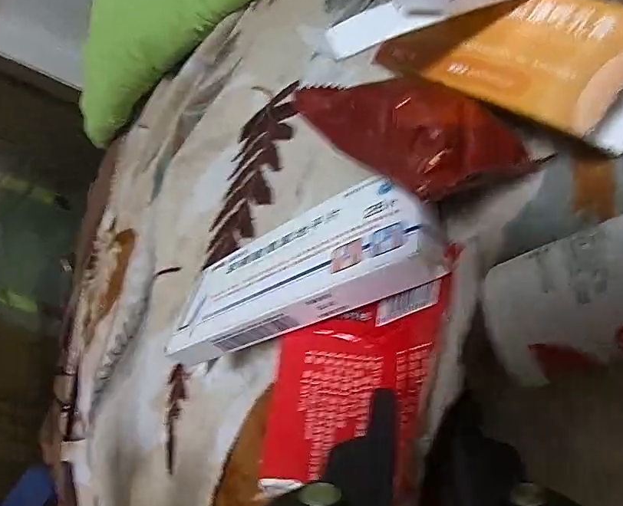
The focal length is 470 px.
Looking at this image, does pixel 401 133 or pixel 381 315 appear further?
pixel 381 315

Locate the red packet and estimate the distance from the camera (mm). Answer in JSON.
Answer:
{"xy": [358, 372], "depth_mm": 150}

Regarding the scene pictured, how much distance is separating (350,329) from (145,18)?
48.8 centimetres

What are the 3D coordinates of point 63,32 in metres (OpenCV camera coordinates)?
(-0.660, -0.552, 0.988)

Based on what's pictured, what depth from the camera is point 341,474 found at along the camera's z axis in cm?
8.9

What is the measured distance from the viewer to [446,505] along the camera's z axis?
0.355 feet

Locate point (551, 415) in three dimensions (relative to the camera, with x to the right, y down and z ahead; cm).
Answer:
(5.7, 4.0, 9.8)

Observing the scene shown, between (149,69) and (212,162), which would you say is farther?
(149,69)

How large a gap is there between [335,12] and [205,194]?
0.147m

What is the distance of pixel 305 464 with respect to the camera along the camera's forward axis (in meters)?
0.140

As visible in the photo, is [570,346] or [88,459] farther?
[88,459]

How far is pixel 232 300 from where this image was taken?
175 mm

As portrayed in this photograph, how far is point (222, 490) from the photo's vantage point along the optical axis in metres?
0.196

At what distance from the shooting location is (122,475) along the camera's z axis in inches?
11.85

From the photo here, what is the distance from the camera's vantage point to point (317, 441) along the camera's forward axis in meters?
0.143

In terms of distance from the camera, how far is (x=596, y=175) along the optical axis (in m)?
0.112

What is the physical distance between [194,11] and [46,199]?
75.8 centimetres

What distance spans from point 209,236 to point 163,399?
0.103m
